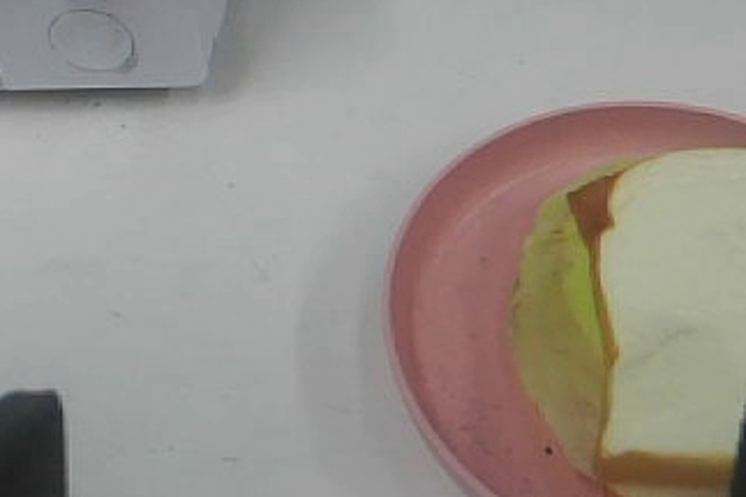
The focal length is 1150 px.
Is the round button seen at [86, 38]'s width bigger than 0.05 m? Answer yes or no.
no
I want to know how far the round button seen at [86, 38] is from the camera. [metres] No need to be exact.
approximately 0.50 m
the depth at the round pink plate, in metres? No need to be exact.
approximately 0.47 m
